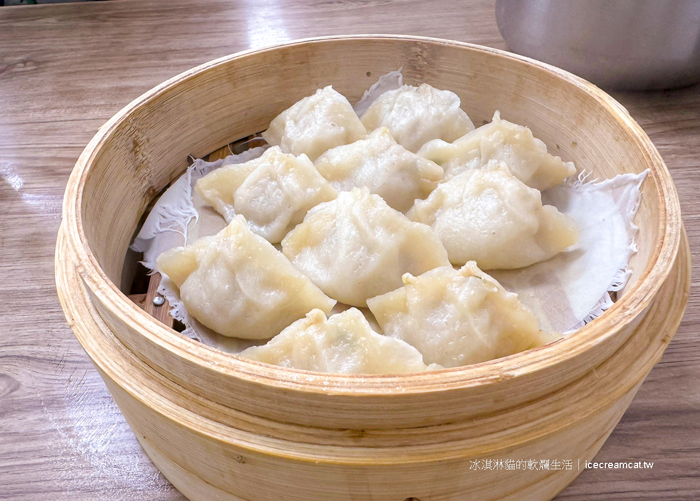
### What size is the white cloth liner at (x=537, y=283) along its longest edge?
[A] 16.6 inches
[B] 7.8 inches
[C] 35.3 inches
B

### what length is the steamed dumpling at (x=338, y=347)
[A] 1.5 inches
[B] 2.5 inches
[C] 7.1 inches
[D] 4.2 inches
B

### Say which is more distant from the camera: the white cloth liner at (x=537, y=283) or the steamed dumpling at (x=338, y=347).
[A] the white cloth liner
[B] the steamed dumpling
A

